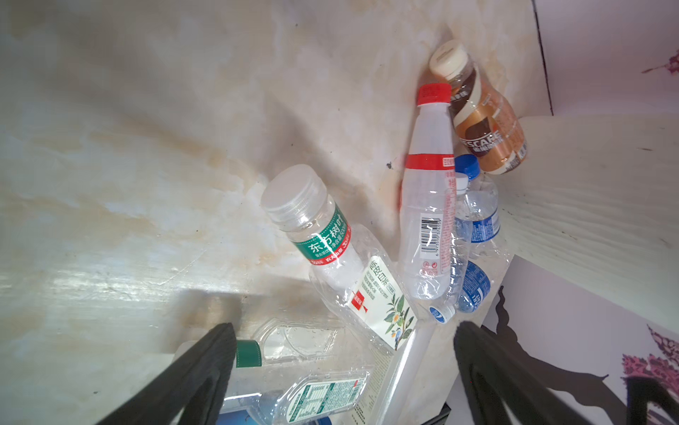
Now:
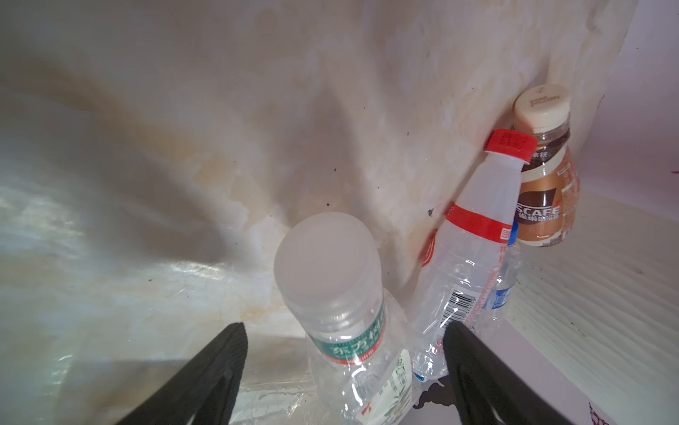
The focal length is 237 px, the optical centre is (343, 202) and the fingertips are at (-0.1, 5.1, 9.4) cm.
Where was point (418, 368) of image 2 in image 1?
[416, 293]
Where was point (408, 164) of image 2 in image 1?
[349, 130]
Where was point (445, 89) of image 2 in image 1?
[356, 72]
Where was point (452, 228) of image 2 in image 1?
[410, 172]
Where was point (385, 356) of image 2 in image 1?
[358, 257]
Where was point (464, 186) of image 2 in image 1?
[411, 138]
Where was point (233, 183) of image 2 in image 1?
[229, 164]
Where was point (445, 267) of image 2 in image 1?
[412, 204]
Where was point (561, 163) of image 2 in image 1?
[481, 95]
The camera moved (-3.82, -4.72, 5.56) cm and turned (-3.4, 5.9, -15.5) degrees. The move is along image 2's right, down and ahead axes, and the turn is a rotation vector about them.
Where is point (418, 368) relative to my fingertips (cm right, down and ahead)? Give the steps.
Match in image 1: (416, 293)
Lens distortion: small
Corrected for the turn = (416, 293) rotated by (3.4, -5.9, 15.5) degrees = (365, 288)
Disparity in y = 288 − 368 = -80 px
Pixels from centre = 288 − 202 = 86 px
Depth = (focal length × move down − pixels from centre × move ahead) ÷ disparity = (237 × (-4.72) − 86 × 5.56) ÷ (-80) = (-1118.64 − 478.16) ÷ (-80) = -1596.8 ÷ (-80) = 20.0 cm
Right of the camera ≈ 6.3 cm
Down from the camera ≈ 13.1 cm
From the fingertips = (right, down, depth) − fingertips = (6.3, 13.1, 20.0) − (-0.1, 5.1, 9.4) = (6.4, 8.0, 10.6) cm
Between the fingers? no
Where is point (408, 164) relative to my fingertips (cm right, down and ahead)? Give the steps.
Match in image 1: (349, 130)
Lens distortion: small
Corrected for the turn = (349, 130) rotated by (3.4, -5.9, 15.5) degrees = (346, 116)
Disparity in x = 346 − 408 = -62 px
Pixels from centre = 346 − 343 = 3 px
Depth = (focal length × move right − pixels from centre × move ahead) ÷ disparity = (237 × (-3.82) − 3 × 5.56) ÷ (-62) = (-905.34 − 16.68) ÷ (-62) = -922.02 ÷ (-62) = 14.9 cm
Right of the camera ≈ 4.1 cm
Down from the camera ≈ -2.2 cm
From the fingertips = (right, down, depth) − fingertips = (4.1, -2.2, 14.9) − (-0.1, 5.1, 9.4) = (4.2, -7.3, 5.5) cm
Between the fingers? no
